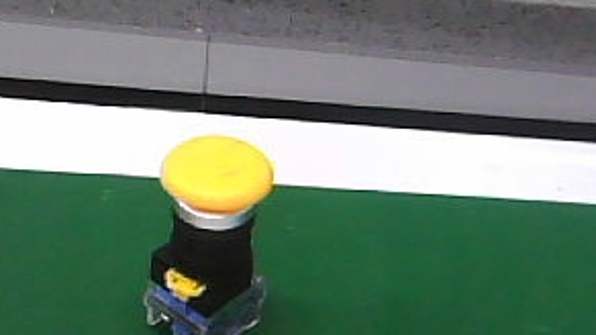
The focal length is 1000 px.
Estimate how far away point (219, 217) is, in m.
0.33
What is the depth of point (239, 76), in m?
0.61
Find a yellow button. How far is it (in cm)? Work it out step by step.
Pixel: (213, 172)
Edge pixels: (162, 174), (272, 174)
Apparent size = 272 - 162 = 110 px
Physical size: about 3.7 cm
Depth = focal length * physical size / apparent size = 1000 * 3.7 / 110 = 33.6 cm
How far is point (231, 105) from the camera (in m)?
0.62
